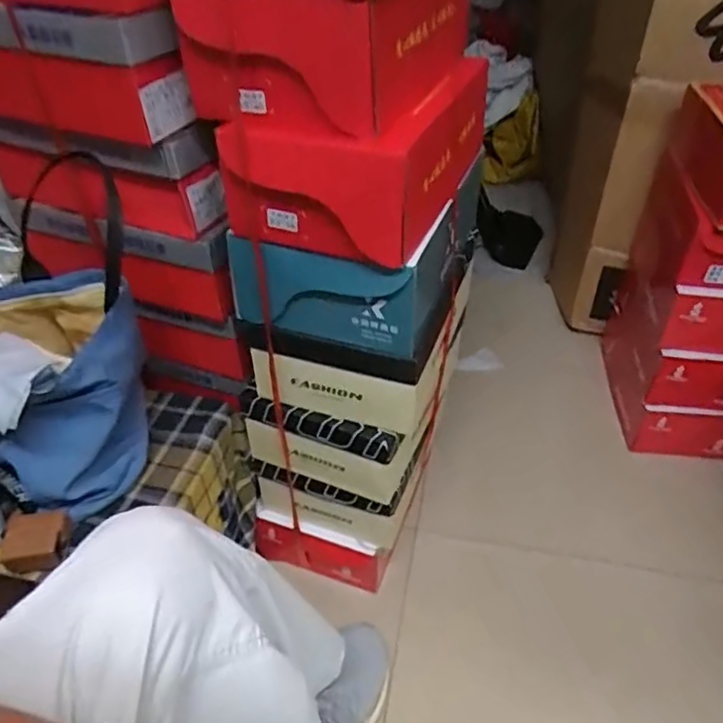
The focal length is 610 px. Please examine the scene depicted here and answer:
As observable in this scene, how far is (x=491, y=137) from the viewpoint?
1911 millimetres

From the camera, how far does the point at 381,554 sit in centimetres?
93.6

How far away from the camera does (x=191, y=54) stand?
0.520 m

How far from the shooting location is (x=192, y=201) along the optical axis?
0.660 m

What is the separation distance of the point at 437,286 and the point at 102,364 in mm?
363

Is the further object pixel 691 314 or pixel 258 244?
pixel 691 314

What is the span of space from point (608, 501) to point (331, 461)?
0.564m

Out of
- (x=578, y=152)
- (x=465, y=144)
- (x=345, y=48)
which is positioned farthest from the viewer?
(x=578, y=152)

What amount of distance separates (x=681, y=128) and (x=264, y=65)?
0.834 m

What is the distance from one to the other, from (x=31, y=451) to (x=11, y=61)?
0.402 meters

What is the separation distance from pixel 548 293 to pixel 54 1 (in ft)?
4.390

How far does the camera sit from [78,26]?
54.7 cm

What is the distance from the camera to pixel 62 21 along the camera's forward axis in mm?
554

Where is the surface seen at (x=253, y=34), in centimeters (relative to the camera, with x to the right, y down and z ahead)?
(-8.9, -27.0, 50.5)

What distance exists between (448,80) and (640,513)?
0.790 meters

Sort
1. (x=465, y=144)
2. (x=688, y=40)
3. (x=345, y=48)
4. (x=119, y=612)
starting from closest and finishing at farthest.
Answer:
(x=119, y=612) < (x=345, y=48) < (x=465, y=144) < (x=688, y=40)

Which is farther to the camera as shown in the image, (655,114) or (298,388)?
(655,114)

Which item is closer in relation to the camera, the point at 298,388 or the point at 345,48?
the point at 345,48

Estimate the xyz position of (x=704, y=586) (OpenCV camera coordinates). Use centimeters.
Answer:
(53.8, 35.3, 95.8)

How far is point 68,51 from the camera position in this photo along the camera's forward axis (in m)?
0.587

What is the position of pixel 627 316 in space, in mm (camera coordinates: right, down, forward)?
(530, -90, 1217)

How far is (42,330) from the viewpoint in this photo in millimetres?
745

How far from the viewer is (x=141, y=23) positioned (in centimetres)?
55.0
